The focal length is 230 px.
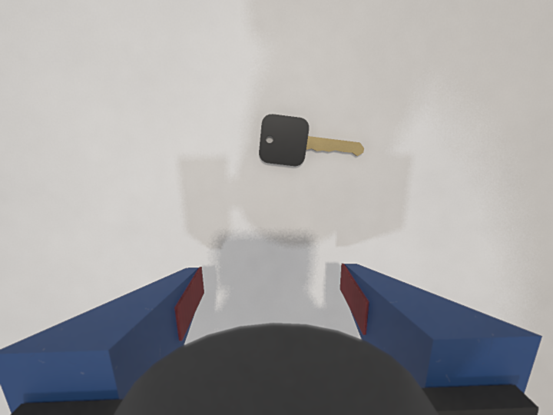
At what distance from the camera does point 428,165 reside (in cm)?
13.4

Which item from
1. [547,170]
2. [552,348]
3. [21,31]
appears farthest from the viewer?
[552,348]

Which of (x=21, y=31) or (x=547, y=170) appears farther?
(x=547, y=170)

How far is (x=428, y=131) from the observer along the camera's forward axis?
0.423 feet

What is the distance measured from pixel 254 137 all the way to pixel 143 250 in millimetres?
98

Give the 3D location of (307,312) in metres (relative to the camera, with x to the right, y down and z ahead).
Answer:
(0.021, 0.072, 0.156)

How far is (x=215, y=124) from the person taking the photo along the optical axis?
0.412ft

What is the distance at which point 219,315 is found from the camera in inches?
6.11

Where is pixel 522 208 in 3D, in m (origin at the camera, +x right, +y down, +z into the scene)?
(0.152, 0.001, 0.142)

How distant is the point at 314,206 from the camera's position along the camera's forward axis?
13.8 cm

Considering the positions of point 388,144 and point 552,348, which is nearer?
point 388,144

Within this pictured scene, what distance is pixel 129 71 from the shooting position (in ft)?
0.388

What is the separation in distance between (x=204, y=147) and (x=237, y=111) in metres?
0.027

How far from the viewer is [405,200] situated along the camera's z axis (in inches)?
5.46

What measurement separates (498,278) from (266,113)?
18.6 cm

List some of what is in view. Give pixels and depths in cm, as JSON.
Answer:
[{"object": "key", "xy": [296, 141], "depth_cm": 12.6}]

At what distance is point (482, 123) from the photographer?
12.9cm

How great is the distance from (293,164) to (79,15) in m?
0.127
